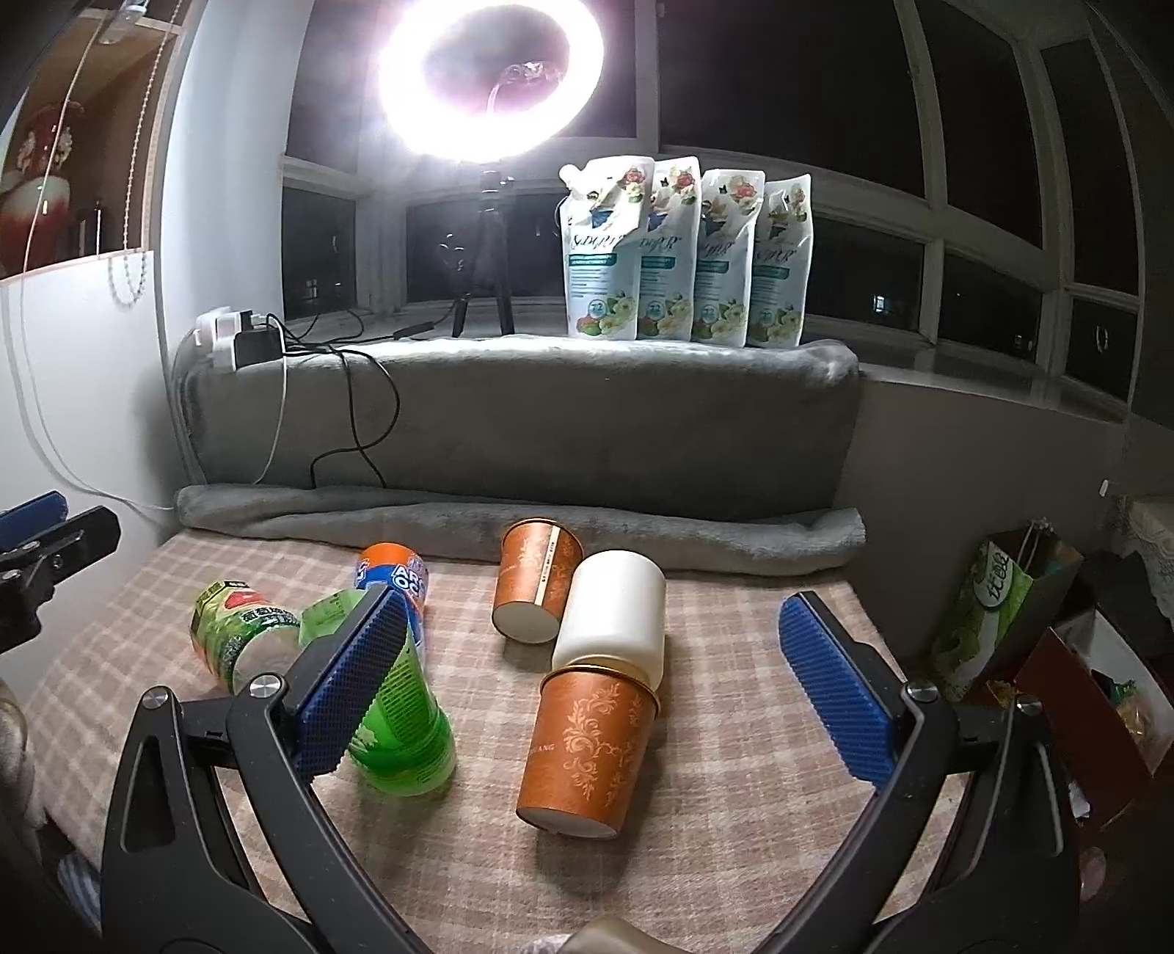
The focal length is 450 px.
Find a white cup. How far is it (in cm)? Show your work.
Pixel: (613, 617)
Edge pixels: (566, 604), (664, 625)
Size in the image = √((664 − 566)² + (625 − 604)²) = 100 px
Actual size ≈ 6.6 cm
Distance = focal length × actual size / size in the image = 450 × 6.6 / 100 = 29.7 cm
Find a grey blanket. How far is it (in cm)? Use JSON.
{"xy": [450, 528], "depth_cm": 42.4}
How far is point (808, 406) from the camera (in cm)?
40.3
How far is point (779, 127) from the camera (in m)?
0.896
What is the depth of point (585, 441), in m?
0.432
